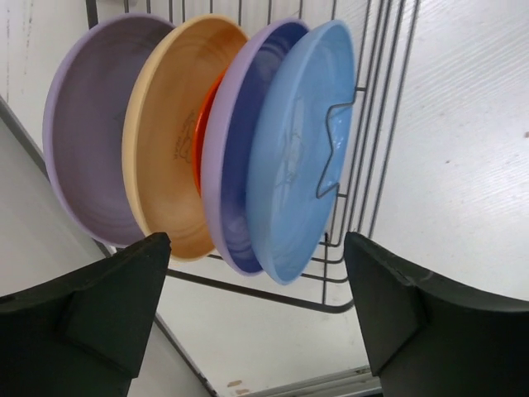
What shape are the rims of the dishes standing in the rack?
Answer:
Round
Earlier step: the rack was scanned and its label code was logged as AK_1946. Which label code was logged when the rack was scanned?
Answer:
AK_1946
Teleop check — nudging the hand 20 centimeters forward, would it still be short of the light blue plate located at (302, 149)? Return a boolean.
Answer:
False
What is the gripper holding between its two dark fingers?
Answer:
Nothing
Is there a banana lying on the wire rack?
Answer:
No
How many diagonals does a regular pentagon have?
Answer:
Five
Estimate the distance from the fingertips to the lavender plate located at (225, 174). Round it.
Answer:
Distance from the claw tips to the lavender plate located at (225, 174) is estimated at 5 centimeters.
